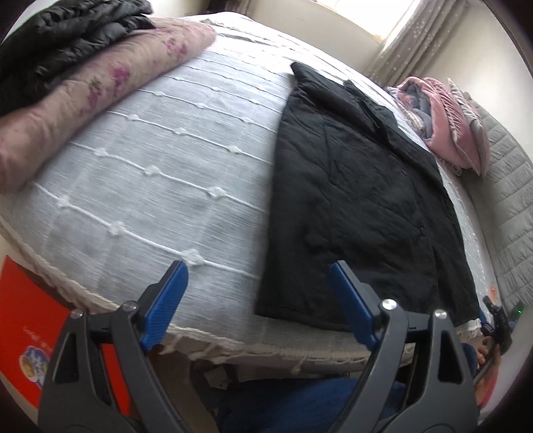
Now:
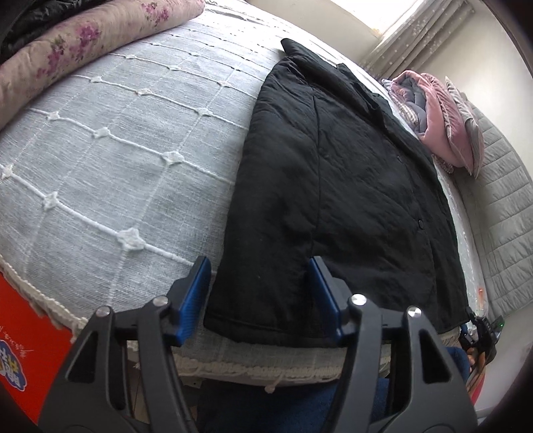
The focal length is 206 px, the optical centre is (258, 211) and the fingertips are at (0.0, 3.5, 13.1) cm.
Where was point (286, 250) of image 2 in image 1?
[308, 260]
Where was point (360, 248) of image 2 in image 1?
[363, 256]
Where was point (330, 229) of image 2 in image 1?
[339, 243]
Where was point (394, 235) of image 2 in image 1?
[395, 244]
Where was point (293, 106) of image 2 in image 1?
[307, 140]
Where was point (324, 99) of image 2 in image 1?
[333, 126]
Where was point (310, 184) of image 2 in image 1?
[323, 210]
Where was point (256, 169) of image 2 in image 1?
[284, 203]
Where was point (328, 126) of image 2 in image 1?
[337, 154]
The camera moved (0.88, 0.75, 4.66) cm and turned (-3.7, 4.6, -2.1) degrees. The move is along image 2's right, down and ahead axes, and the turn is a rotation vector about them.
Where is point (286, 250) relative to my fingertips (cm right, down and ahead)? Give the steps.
Match in image 1: (308, 260)
Lens distortion: small
Corrected for the turn = (308, 260) rotated by (3.7, -4.6, 2.1) degrees = (289, 247)
Parallax in x = 289 - 286 = 3 px, too small to triangulate
Estimated depth ≈ 12.0 cm
Right of the camera = (x - centre x) · depth / focal length = (286 - 258) · 12.0 / 206 = 1.6 cm
Down from the camera = (y - centre y) · depth / focal length = (250 - 211) · 12.0 / 206 = 2.3 cm
Offset = (right, down, depth) - fingertips = (1.6, 2.3, 12.0) - (0.0, 3.5, 13.1) = (1.6, -1.2, -1.1) cm
Between the fingers? maybe
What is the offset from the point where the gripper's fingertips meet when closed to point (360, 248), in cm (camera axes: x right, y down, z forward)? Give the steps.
Match in image 1: (363, 256)
Lens distortion: too large to triangulate
Estimated depth ≈ 15.4 cm
Right of the camera ≈ 8.5 cm
Down from the camera ≈ 3.1 cm
Offset = (right, down, depth) - fingertips = (8.5, 3.1, 15.4) - (0.0, 3.5, 13.1) = (8.5, -0.4, 2.3) cm
Between the fingers? no
